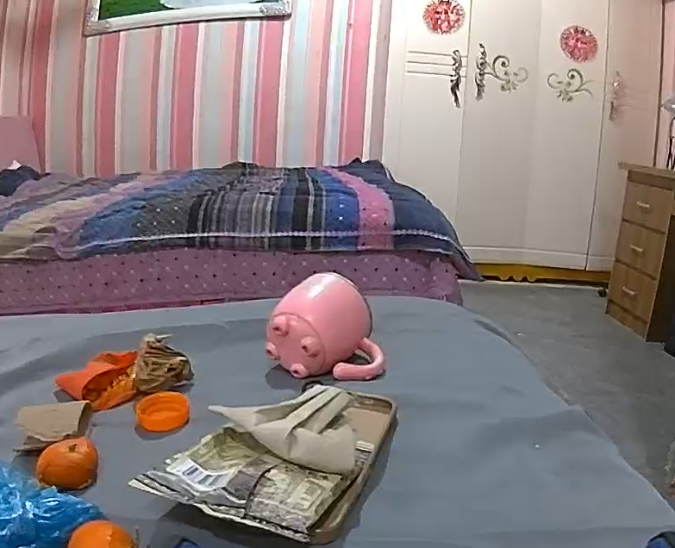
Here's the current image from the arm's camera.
Input: Need depth of the surface at (564, 414) from the camera. A rough figure will do.
Output: Roughly 358 millimeters.
Input: What's the camera's distance to the surface at (488, 332)? A rough figure will do.
Output: Roughly 532 millimeters.
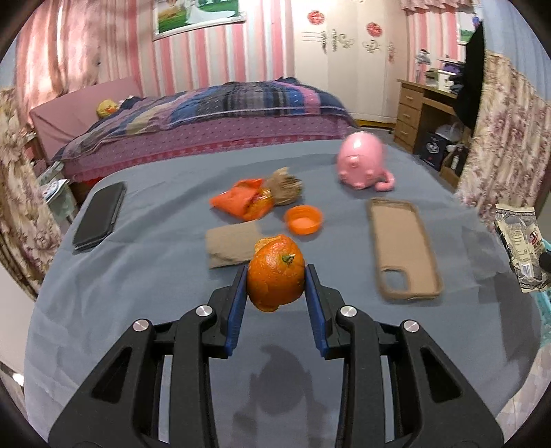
Input: Need depth of the surface at (142, 95) from the camera. A rough figure will do.
Output: Roughly 2323 millimeters.
Input: What's the camera's distance to the surface at (246, 126)? A rough figure will do.
Output: Roughly 1065 millimeters.
